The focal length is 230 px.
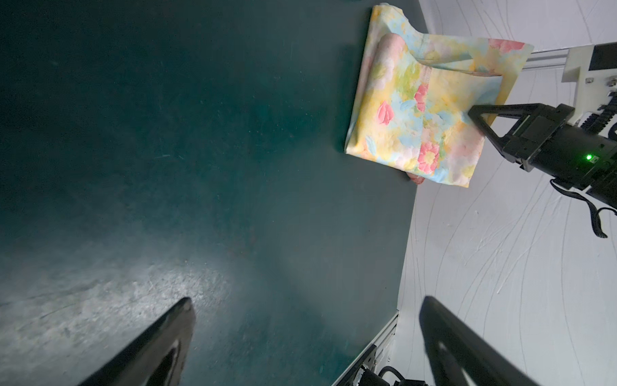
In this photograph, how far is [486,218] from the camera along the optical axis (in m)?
0.615

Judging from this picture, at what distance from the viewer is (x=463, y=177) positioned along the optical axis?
1.160 feet

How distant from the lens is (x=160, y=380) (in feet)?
0.266

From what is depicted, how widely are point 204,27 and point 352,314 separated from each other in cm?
45.8

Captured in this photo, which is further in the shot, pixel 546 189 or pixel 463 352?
pixel 546 189

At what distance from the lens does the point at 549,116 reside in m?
0.272

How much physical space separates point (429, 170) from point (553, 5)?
43.4cm

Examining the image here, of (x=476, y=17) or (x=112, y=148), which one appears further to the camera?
(x=476, y=17)

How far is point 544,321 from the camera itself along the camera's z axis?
0.545 meters

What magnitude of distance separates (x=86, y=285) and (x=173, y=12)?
15.5cm

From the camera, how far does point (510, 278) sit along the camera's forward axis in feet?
1.914

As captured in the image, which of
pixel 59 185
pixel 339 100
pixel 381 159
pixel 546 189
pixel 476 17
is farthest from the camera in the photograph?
pixel 546 189

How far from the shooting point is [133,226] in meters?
0.139

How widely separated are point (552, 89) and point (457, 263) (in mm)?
480

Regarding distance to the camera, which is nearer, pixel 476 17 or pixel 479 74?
pixel 479 74

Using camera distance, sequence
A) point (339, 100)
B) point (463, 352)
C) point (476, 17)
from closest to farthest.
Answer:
point (463, 352) < point (339, 100) < point (476, 17)

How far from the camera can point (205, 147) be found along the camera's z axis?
163mm

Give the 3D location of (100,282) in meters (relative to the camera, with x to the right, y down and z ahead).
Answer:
(-0.119, 0.048, 0.132)

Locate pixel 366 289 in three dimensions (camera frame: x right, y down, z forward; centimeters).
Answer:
(11.8, 18.3, 47.5)

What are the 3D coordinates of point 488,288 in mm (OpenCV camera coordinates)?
(470, 231, 607)

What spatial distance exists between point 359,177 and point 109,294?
31.0 centimetres

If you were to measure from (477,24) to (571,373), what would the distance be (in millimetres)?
750

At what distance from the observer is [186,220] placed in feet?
0.535
